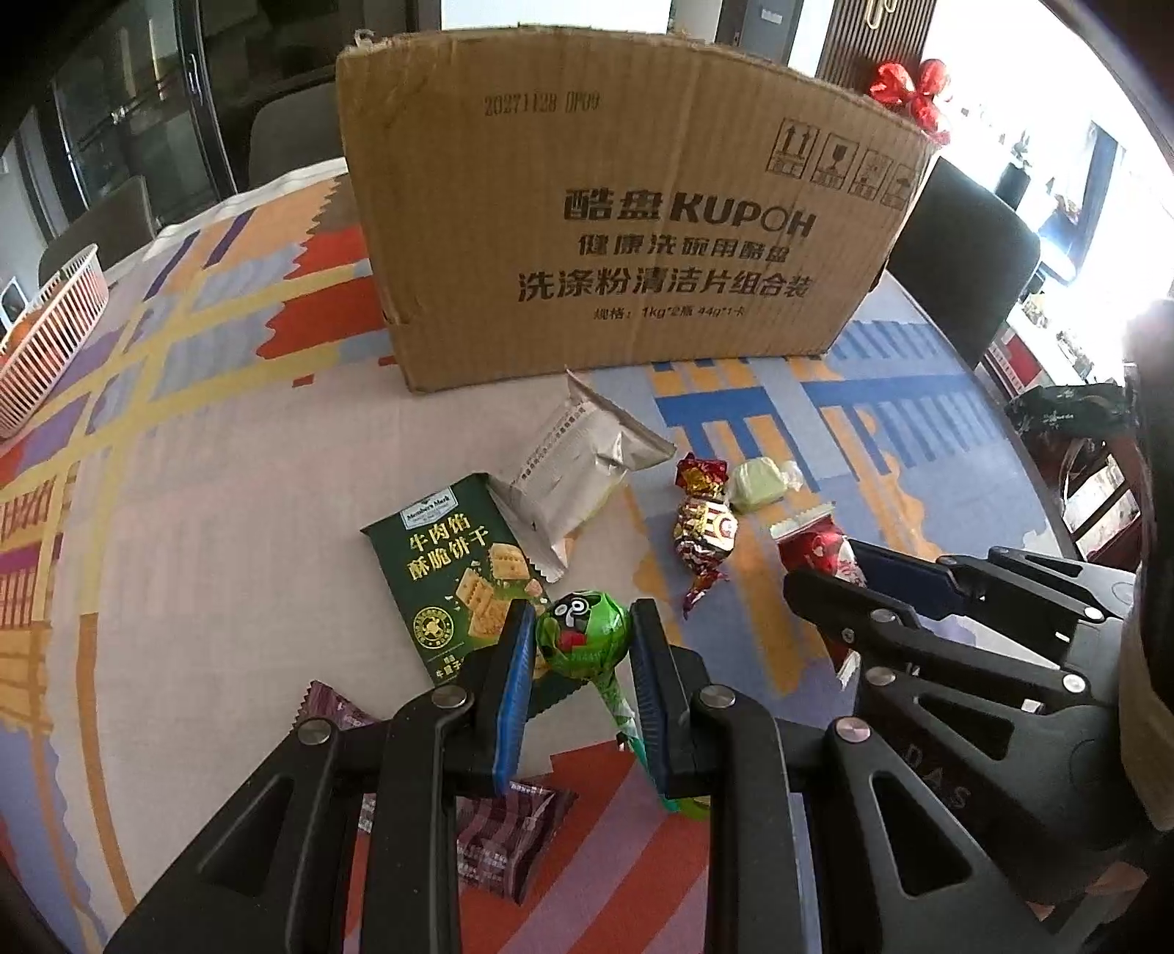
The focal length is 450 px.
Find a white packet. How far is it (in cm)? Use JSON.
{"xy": [585, 452], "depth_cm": 14.7}
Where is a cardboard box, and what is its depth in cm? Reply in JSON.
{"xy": [564, 197], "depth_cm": 12.3}
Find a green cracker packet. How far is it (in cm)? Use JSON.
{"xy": [454, 568], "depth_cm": 14.5}
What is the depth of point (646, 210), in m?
0.133
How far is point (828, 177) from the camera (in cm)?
12.1
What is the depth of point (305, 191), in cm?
33.7
